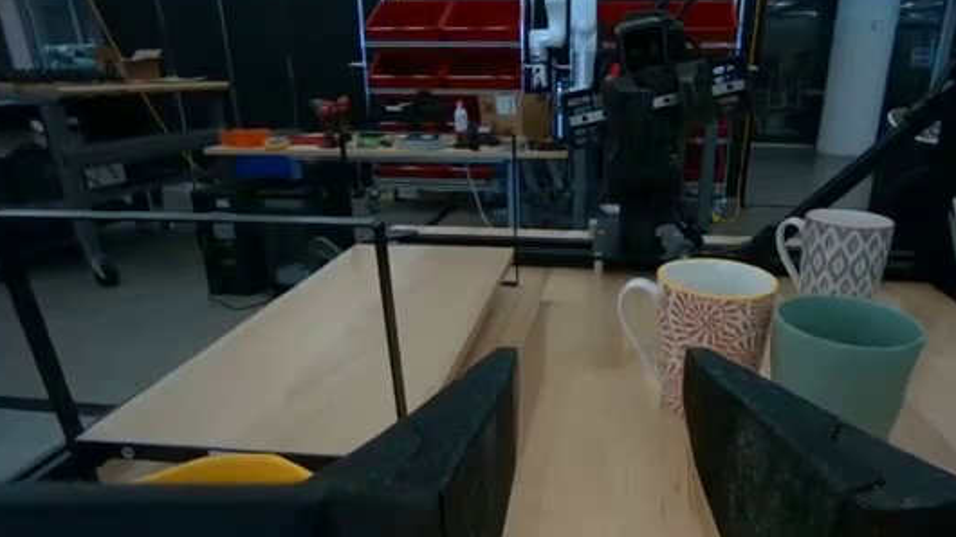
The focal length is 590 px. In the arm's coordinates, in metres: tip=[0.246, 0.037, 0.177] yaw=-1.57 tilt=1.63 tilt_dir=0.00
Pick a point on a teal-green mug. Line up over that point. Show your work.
Teal-green mug: pixel (845, 364)
Where the gripper would land: below the picture
Error right in the picture: about 0.156 m
Error up in the picture: about 0.211 m
Picture right, in the arm's axes = (cos(yaw), sin(yaw)) = (cos(-1.57), sin(-1.57)) = (0.001, -1.000)
Picture up, in the arm's axes = (-sin(yaw), cos(yaw)) = (1.000, 0.001)
Move = error right * picture right + error up * picture up = 0.156 * (0.001, -1.000) + 0.211 * (1.000, 0.001) = (0.211, -0.156) m
New position = tip + move = (0.246, 0.037) + (0.211, -0.156) = (0.457, -0.119) m
Distance to move = sqrt(0.211^2 + (-0.156)^2) = 0.262 m
Already lined up (within 0.02 m)? 0.262 >= 0.02, so no
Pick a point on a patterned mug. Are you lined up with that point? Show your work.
Patterned mug: pixel (700, 301)
Where the gripper would land: below the picture
Error right in the picture: about 0.086 m
Error up in the picture: about 0.277 m
Picture right, in the arm's axes = (cos(yaw), sin(yaw)) = (cos(-1.57), sin(-1.57)) = (0.001, -1.000)
Picture up, in the arm's axes = (-sin(yaw), cos(yaw)) = (1.000, 0.001)
Move = error right * picture right + error up * picture up = 0.086 * (0.001, -1.000) + 0.277 * (1.000, 0.001) = (0.277, -0.086) m
New position = tip + move = (0.246, 0.037) + (0.277, -0.086) = (0.523, -0.049) m
Distance to move = sqrt(0.277^2 + (-0.086)^2) = 0.290 m
Lined up (within 0.02 m)? 0.290 >= 0.02, so no
